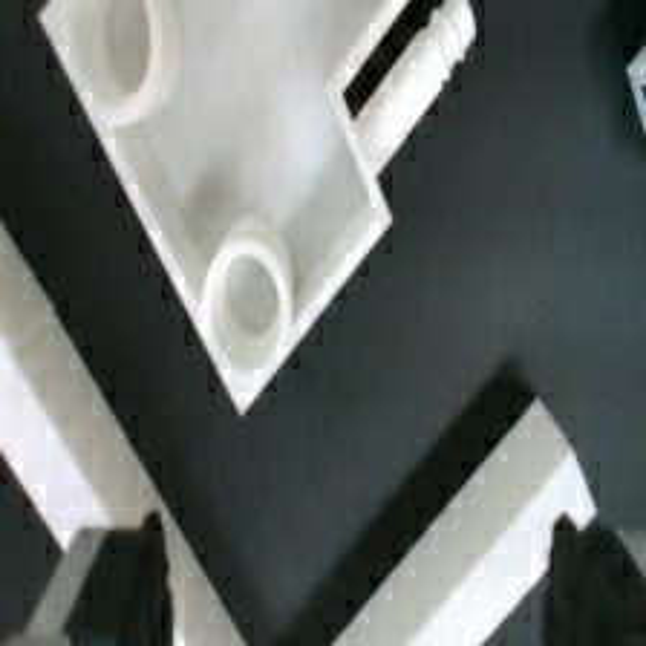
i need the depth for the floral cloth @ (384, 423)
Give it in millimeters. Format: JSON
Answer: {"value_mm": null}
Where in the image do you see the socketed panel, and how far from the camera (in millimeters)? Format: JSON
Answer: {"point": [217, 203], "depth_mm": 186}
